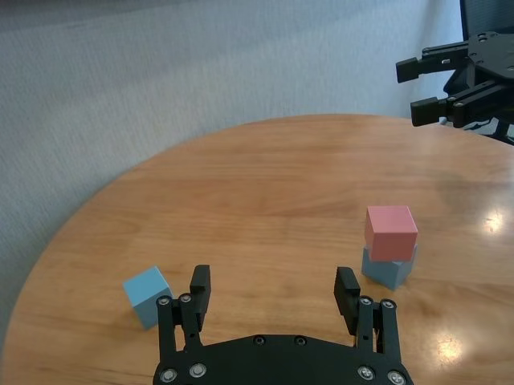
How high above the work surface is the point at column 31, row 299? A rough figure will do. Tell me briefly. It's 0 mm up.
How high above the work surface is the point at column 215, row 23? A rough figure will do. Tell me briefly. Its height is 170 mm.
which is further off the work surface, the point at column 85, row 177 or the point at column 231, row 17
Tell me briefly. The point at column 231, row 17 is higher.
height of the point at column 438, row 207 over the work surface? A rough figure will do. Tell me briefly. It's 0 mm up.
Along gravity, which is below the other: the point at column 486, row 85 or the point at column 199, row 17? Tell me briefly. It's the point at column 486, row 85.
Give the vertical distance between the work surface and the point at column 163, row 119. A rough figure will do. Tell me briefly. Its height is 50 mm.
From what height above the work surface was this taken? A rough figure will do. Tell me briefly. It's 215 mm up.
